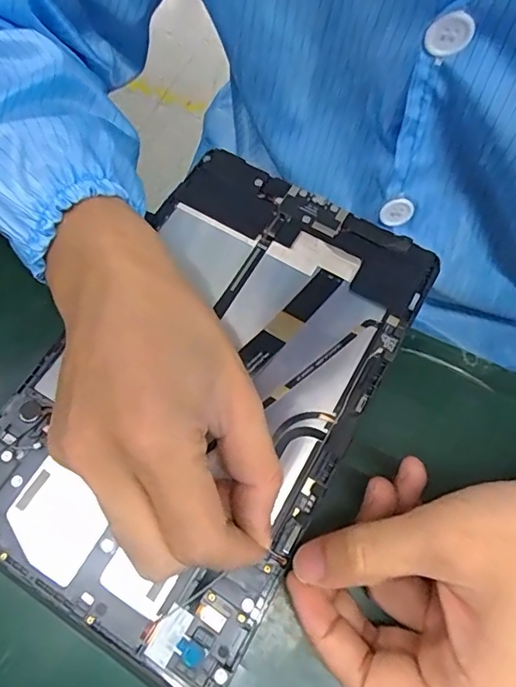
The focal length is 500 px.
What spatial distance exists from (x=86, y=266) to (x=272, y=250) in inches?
4.22

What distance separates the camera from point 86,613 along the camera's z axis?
0.212 m

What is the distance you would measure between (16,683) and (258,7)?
351mm

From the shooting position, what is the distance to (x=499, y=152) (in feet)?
0.824

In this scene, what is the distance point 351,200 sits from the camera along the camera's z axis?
1.029ft

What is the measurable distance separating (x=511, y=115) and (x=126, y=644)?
28.5cm

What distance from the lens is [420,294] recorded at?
0.273m

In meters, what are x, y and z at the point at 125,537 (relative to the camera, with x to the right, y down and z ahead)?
(-0.047, 0.067, 0.178)

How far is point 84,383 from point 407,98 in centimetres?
20.3

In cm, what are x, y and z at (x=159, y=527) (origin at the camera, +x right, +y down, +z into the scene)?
(-3.3, 6.0, 16.9)

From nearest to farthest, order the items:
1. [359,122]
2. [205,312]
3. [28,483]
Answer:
[205,312], [28,483], [359,122]

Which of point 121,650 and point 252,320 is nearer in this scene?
point 121,650

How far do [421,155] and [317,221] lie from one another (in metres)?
0.067

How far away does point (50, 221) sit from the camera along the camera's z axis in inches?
8.60

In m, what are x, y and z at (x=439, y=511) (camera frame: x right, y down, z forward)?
(0.066, 0.061, 0.193)

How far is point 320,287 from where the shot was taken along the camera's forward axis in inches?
10.72

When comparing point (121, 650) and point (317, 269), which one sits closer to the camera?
point (121, 650)

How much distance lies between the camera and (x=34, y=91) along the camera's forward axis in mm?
243

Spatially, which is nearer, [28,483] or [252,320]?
[28,483]

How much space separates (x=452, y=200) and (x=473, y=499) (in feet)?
0.605

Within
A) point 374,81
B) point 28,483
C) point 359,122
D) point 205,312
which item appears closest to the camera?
point 205,312

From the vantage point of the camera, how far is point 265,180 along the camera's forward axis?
291 millimetres

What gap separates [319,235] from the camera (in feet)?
0.925
